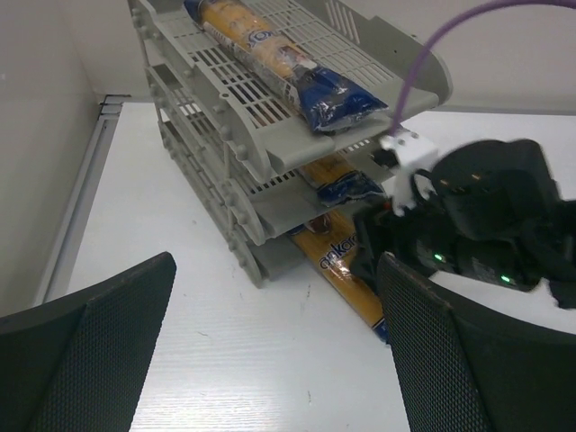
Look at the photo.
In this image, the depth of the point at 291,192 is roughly 42.7 cm.
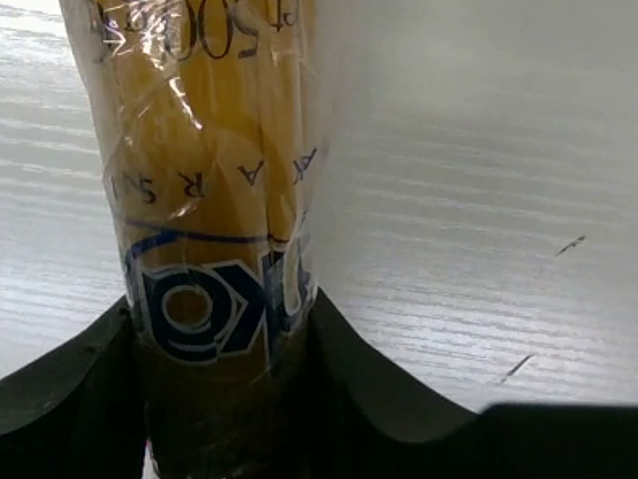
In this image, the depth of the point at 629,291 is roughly 17.5 cm.
